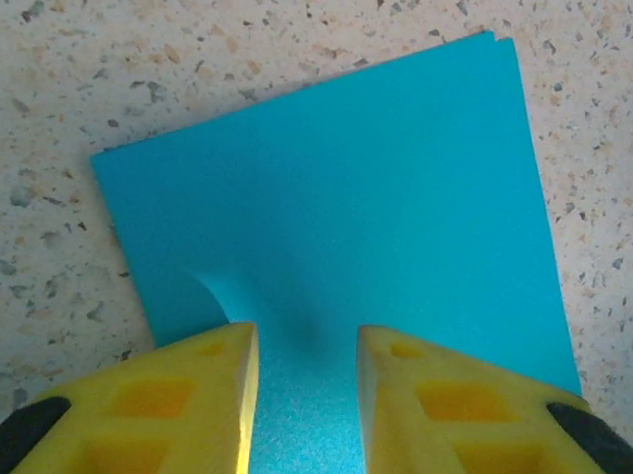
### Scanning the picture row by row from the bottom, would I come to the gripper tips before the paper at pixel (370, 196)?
yes

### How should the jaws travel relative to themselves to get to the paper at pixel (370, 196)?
right: 1.3cm, up: 2.0cm, forward: 2.4cm

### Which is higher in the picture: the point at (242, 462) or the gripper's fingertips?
the gripper's fingertips

